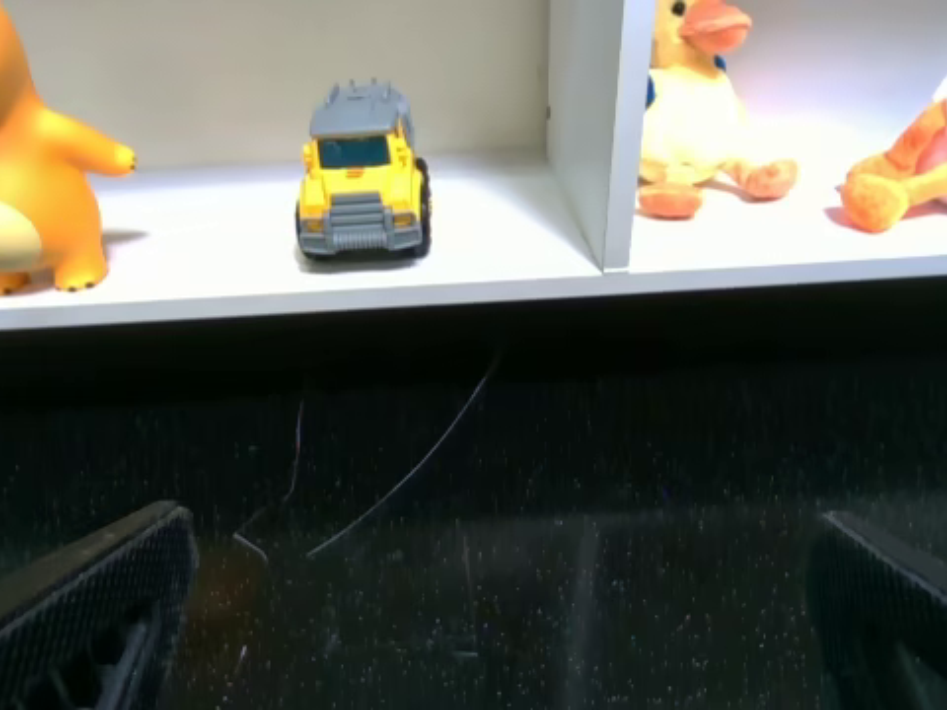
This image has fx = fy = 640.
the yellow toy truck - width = 56 millimetres
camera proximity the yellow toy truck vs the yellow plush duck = the yellow toy truck
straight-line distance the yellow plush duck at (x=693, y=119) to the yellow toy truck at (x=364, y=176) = 192 millimetres
